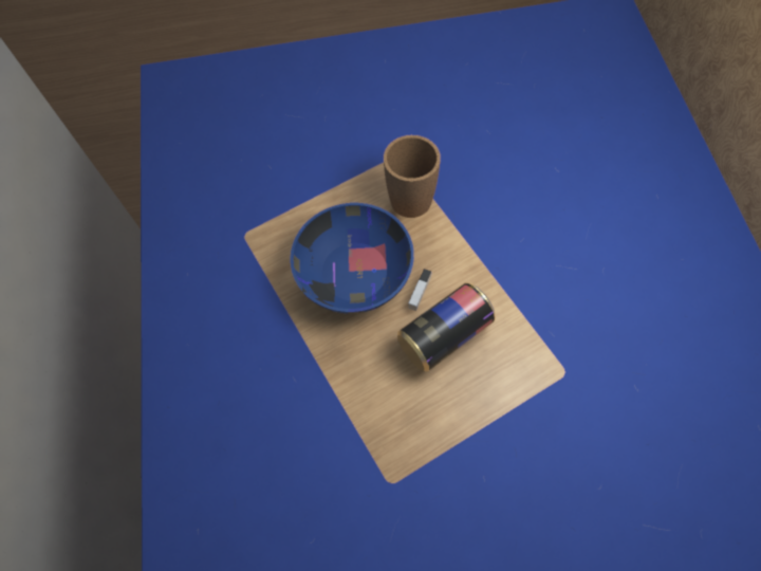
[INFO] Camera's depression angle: 64°
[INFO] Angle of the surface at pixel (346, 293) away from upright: 89°
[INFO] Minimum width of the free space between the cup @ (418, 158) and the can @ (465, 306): 14.1 centimeters
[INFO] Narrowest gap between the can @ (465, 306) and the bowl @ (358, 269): 4.0 centimeters
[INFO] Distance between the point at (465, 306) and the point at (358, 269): 18.0 centimeters
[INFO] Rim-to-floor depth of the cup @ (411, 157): 10.2 centimeters
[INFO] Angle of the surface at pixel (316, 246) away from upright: 44°
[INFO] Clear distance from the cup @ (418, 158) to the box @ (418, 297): 9.4 centimeters
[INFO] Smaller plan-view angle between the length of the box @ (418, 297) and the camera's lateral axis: 67°
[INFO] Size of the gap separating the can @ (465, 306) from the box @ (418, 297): 2.2 centimeters
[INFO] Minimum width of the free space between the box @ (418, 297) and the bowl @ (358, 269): 2.1 centimeters
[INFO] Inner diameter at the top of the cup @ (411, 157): 7.0 centimeters
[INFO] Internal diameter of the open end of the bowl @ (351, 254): 16.4 centimeters
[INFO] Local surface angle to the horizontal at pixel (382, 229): 52°
